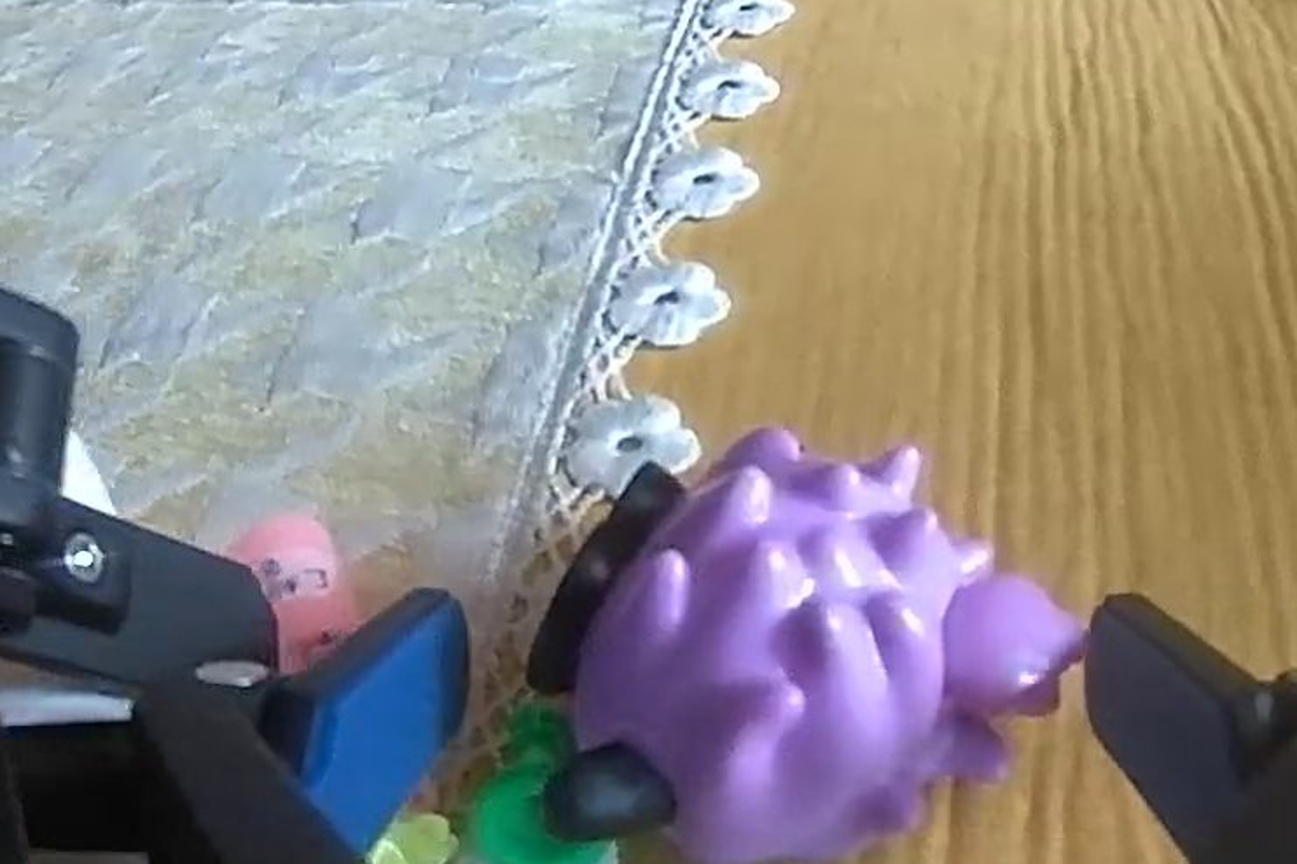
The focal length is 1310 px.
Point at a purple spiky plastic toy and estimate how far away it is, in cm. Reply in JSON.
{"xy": [796, 660], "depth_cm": 12.9}
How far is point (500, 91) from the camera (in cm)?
29.7
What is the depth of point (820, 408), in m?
0.215
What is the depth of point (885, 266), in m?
0.239
